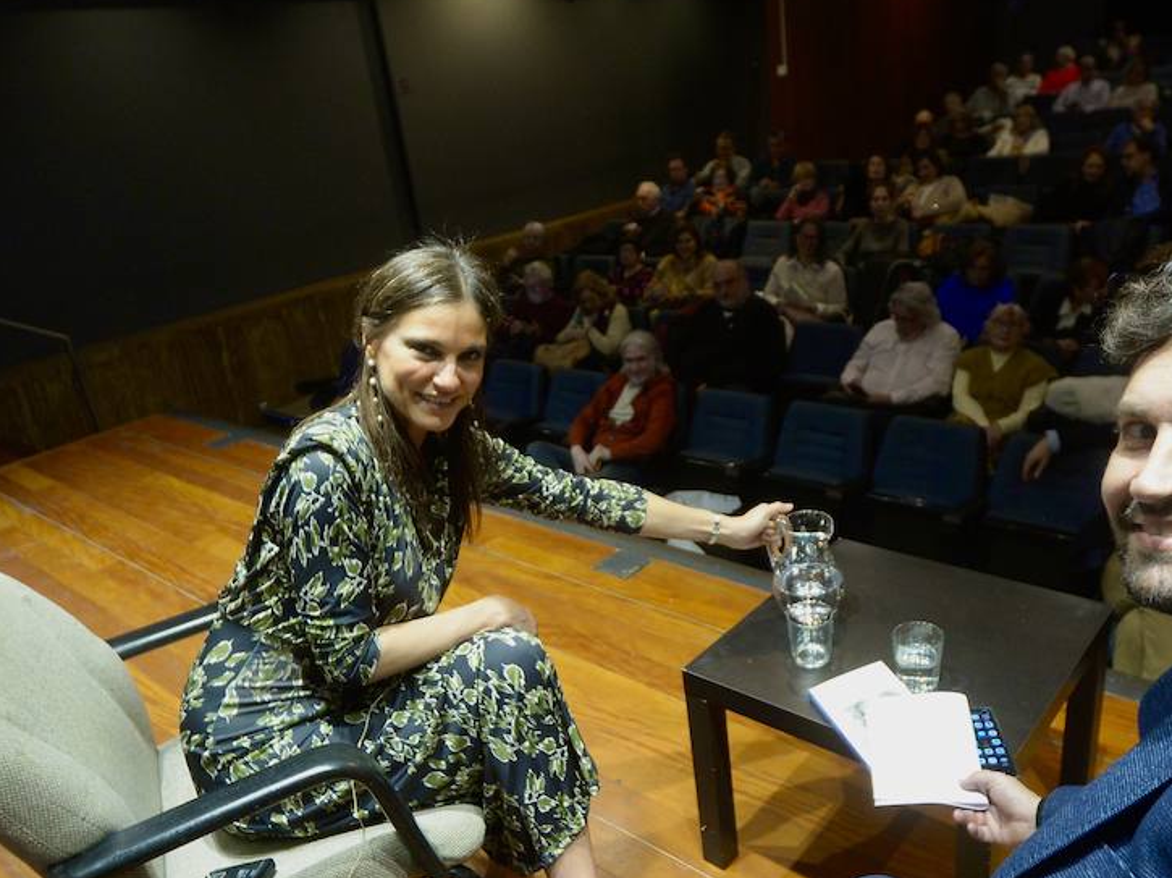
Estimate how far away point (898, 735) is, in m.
1.370
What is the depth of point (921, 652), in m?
1.528
